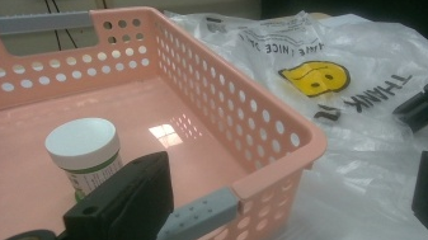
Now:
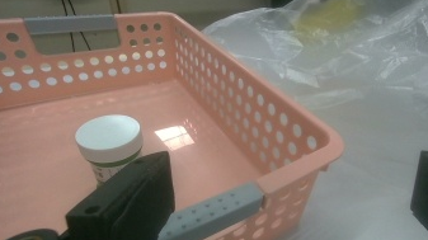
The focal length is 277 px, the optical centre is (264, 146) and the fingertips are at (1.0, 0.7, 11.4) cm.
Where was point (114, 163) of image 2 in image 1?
[89, 169]
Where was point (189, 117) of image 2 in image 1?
[175, 115]
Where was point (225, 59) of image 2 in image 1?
[205, 54]
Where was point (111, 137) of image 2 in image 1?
[84, 143]
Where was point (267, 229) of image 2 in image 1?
[252, 231]
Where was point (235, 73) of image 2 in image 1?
[216, 68]
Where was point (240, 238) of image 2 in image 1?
out of view
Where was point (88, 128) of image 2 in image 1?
[59, 134]
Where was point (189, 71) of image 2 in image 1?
[172, 68]
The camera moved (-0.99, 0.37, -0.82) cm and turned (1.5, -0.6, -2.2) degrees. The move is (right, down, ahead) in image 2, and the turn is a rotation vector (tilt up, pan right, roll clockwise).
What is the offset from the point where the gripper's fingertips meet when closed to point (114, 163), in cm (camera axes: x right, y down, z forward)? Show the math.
Match in image 1: (89, 169)
Lens distortion: small
Without the rotation = (89, 169) rotated by (-1.5, 0.6, 2.2) degrees = (92, 169)
Disparity in x = 92 - 114 = -22 px
Pixels from centre = 92 - 264 = -172 px
Depth = (focal length * move right - pixels from centre * move ahead) / disparity = (277 * (-0.99) - (-172) * (-0.82)) / (-22) = (-274.23 - 141.04) / (-22) = -415.27 / (-22) = 18.9 cm
Right of the camera = (x - centre x) * depth / focal length = (114 - 264) * 18.9 / 277 = -10.2 cm
Down from the camera = (y - centre y) * depth / focal length = (163 - 146) * 18.9 / 277 = 1.2 cm
Offset = (right, down, depth) - fingertips = (-10.2, 1.2, 18.9) - (1.0, 0.7, 11.4) = (-11.2, 0.5, 7.5) cm
Would closing now pinch that exact spot? no
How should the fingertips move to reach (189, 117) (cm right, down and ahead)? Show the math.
Match in image 1: (175, 115)
Lens distortion: small
Without the rotation = (175, 115) rotated by (-1.5, 0.6, 2.2) degrees = (180, 119)
Disparity in x = 180 - 189 = -9 px, too small to triangulate
Depth by eye: about 30.6 cm
Right of the camera = (x - centre x) * depth / focal length = (189 - 264) * 30.6 / 277 = -8.3 cm
Down from the camera = (y - centre y) * depth / focal length = (117 - 146) * 30.6 / 277 = -3.2 cm
Offset = (right, down, depth) - fingertips = (-8.3, -3.2, 30.6) - (1.0, 0.7, 11.4) = (-9.3, -3.9, 19.2) cm
Would closing now pinch that exact spot? no
